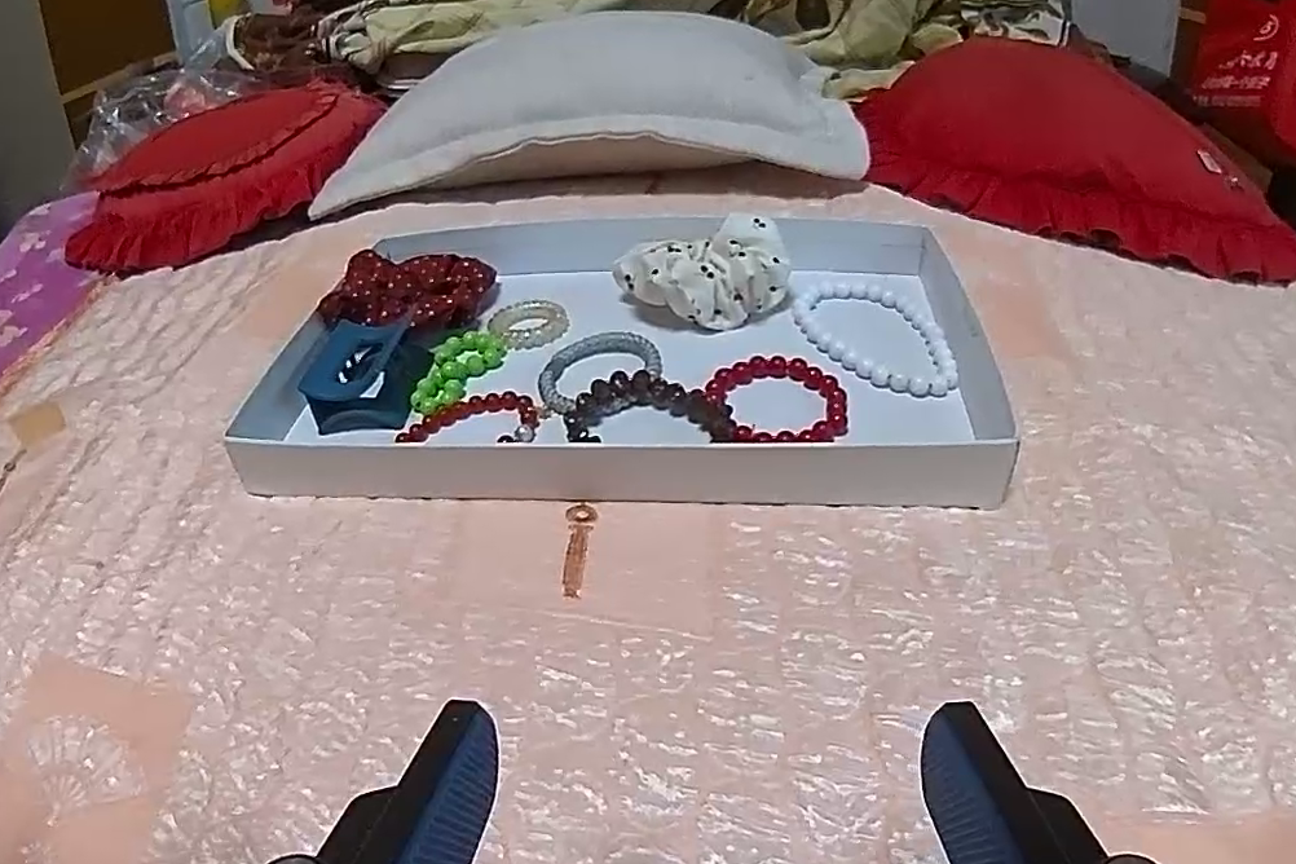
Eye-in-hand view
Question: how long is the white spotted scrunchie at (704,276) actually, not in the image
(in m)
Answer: 0.082 m

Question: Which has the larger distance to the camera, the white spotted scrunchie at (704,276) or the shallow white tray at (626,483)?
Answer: The white spotted scrunchie

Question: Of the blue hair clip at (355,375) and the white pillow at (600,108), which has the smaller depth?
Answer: The blue hair clip

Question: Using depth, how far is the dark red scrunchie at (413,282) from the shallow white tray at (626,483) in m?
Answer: 0.203 m

